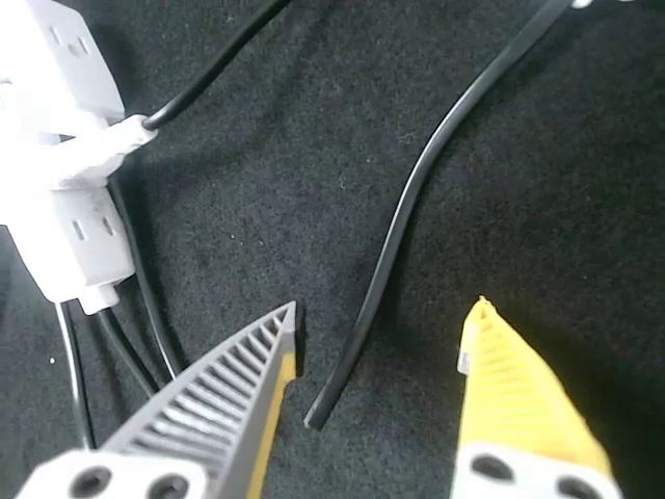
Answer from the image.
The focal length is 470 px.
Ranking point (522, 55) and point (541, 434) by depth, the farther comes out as point (522, 55).
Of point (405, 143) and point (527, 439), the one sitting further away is point (405, 143).
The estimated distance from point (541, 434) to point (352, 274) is 8 centimetres.
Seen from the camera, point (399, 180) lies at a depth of 14 centimetres.
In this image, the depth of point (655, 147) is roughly 12 centimetres.
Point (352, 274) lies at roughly 14 centimetres from the camera.
